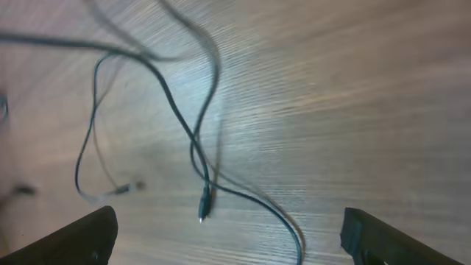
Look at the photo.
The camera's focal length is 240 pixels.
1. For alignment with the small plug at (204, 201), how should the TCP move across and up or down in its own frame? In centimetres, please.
Left by 3.0 cm, then down by 10.0 cm.
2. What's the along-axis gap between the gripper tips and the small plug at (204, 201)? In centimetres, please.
12.6 cm.
